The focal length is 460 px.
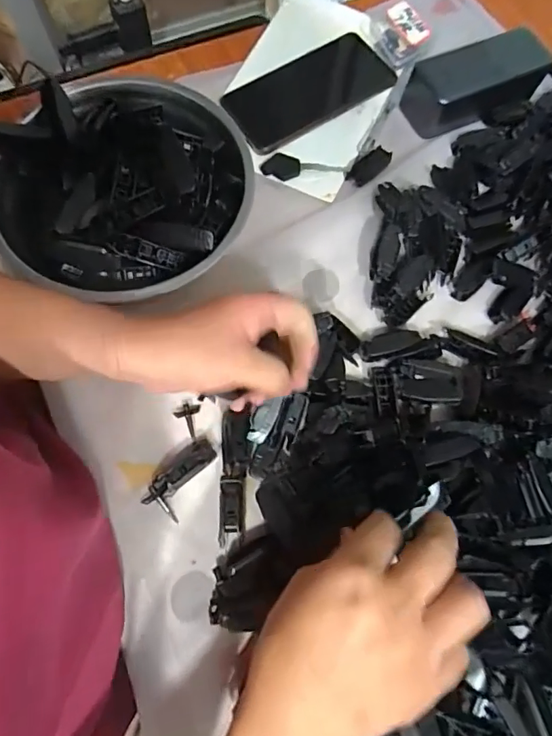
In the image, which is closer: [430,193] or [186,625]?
[186,625]

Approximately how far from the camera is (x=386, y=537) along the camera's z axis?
0.818 ft

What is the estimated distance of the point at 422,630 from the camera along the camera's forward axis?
22.2 cm

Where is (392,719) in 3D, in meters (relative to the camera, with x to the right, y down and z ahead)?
(0.052, 0.159, 0.221)

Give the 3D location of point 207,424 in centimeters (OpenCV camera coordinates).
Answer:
(-5.4, 4.4, 36.3)

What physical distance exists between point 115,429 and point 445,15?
530 millimetres

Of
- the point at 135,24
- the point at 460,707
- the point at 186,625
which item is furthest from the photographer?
the point at 135,24

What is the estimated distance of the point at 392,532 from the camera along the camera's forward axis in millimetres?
253

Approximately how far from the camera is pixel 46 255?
333mm

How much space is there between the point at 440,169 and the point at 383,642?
1.280 ft

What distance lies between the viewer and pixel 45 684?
21.0cm

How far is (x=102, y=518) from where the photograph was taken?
0.945ft

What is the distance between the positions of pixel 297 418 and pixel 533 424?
0.549 ft

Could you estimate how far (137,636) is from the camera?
1.042 feet

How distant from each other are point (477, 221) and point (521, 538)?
0.851 feet

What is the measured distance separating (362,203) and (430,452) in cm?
22.5

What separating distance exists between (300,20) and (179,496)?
46.8 cm

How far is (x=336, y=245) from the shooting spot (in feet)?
1.332

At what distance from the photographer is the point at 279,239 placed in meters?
0.396

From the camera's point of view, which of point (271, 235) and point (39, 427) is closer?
point (39, 427)

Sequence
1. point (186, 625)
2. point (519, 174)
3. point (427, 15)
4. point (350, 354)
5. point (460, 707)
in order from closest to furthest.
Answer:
point (460, 707) → point (186, 625) → point (350, 354) → point (519, 174) → point (427, 15)

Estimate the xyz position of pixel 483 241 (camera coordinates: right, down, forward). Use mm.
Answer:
(182, -113, 404)

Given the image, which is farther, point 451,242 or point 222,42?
point 222,42
